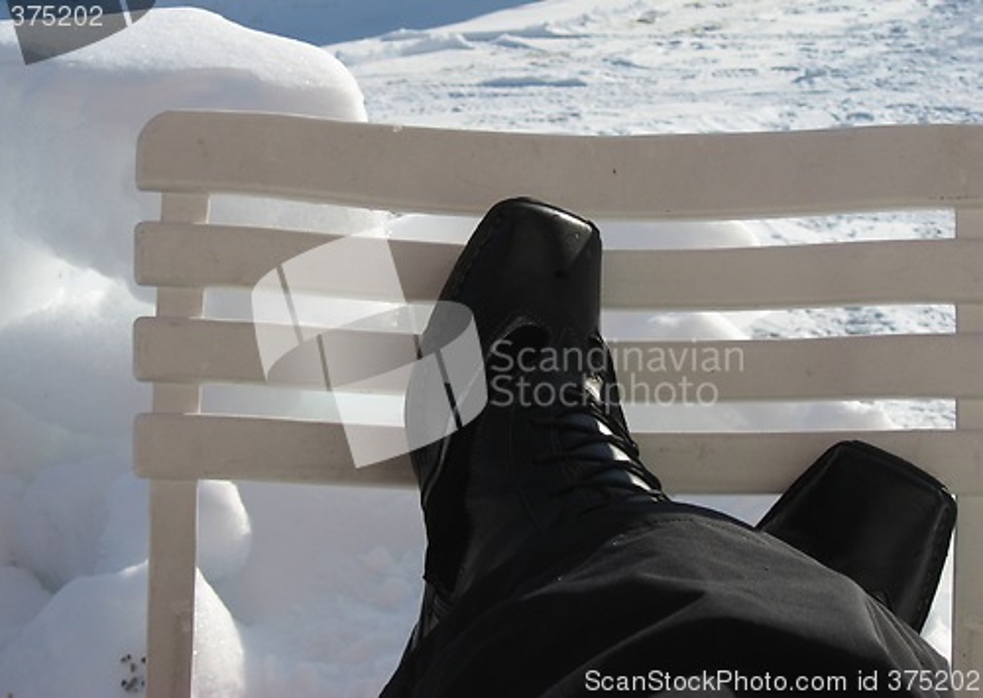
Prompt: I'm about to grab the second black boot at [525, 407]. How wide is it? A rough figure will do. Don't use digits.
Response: One hundred twenty-six millimetres.

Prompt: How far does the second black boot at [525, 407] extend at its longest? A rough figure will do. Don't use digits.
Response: Two hundred seventy millimetres.

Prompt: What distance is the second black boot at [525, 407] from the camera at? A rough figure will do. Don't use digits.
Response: One thousand one hundred nine millimetres.

